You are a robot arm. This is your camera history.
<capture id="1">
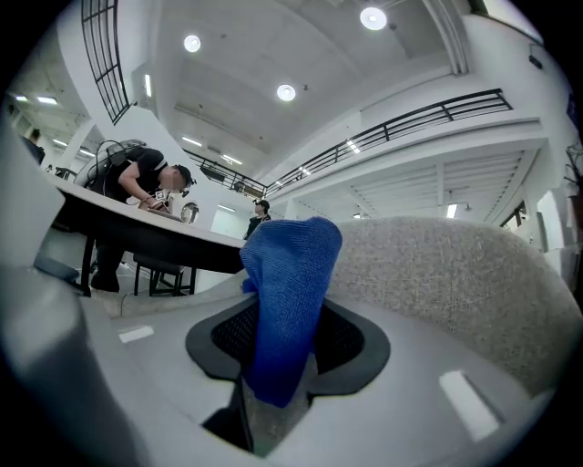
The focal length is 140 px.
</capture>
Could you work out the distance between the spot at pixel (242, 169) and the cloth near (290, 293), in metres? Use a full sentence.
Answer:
A straight line from the spot at pixel (242, 169) to the cloth near (290, 293) would be 9.930 metres long.
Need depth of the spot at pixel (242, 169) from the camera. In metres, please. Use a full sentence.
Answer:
From the lens, the spot at pixel (242, 169) is about 8.553 metres away.
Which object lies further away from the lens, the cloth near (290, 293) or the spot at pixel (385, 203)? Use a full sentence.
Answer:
Given the cloth near (290, 293) and the spot at pixel (385, 203), the farther one from the lens is the spot at pixel (385, 203).
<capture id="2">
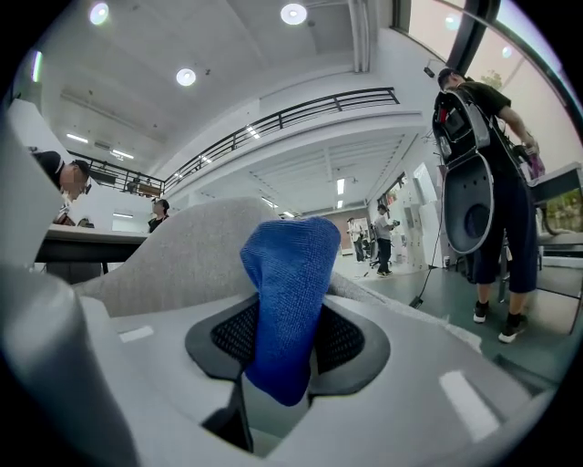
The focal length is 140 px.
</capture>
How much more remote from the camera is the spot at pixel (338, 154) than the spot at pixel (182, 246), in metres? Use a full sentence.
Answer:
Measured from the camera, the spot at pixel (338, 154) sits behind the spot at pixel (182, 246) by 2.710 metres.
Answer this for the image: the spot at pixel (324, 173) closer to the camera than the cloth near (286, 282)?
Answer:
nope
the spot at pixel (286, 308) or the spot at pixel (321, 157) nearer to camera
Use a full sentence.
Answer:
Checking the spot at pixel (286, 308) against the spot at pixel (321, 157), the one with less depth is the spot at pixel (286, 308).
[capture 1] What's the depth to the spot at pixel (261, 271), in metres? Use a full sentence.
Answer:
Relative to the camera, the spot at pixel (261, 271) sits at a depth of 0.075 metres.
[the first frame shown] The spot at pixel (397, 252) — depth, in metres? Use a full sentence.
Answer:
The z-distance from the camera to the spot at pixel (397, 252) is 0.101 metres.
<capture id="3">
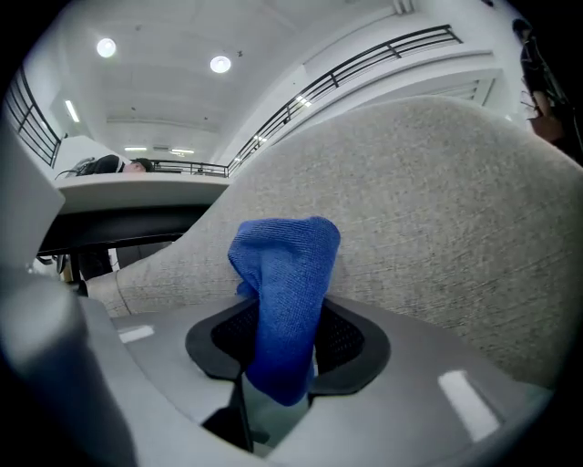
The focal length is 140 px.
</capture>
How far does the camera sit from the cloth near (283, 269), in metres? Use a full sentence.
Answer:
The camera sees the cloth near (283, 269) at a depth of 0.075 metres.
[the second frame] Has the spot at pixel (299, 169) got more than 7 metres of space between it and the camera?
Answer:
nope
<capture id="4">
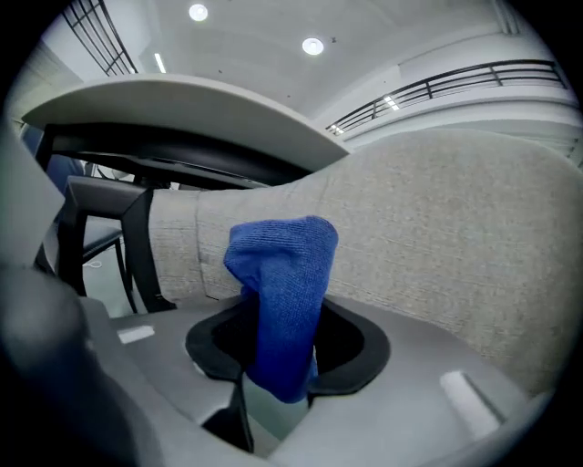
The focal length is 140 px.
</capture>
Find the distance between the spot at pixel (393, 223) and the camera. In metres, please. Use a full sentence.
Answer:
The estimated depth of the spot at pixel (393, 223) from the camera is 0.104 metres.
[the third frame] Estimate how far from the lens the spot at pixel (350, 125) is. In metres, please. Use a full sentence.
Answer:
Along the camera's viewing axis, the spot at pixel (350, 125) is 0.119 metres out.
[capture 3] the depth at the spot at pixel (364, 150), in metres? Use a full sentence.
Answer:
The estimated depth of the spot at pixel (364, 150) from the camera is 0.107 metres.
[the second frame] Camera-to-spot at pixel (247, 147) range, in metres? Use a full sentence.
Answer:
The estimated depth of the spot at pixel (247, 147) from the camera is 2.532 metres.
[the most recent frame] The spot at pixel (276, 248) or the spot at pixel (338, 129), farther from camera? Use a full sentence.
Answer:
Of the spot at pixel (276, 248) and the spot at pixel (338, 129), the camera is farther from the spot at pixel (338, 129).
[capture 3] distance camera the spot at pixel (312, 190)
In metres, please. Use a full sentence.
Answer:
The distance from the camera to the spot at pixel (312, 190) comes out to 0.125 metres.
